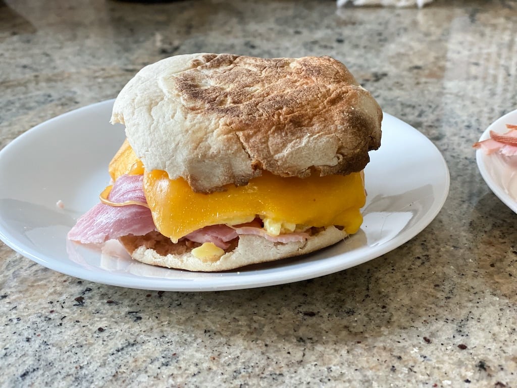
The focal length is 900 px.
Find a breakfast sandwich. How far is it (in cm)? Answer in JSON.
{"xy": [236, 162], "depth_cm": 30.0}
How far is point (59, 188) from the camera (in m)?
0.372
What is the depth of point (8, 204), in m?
0.342
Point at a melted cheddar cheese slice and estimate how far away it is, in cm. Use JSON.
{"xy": [248, 200], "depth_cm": 30.8}
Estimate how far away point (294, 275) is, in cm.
28.9
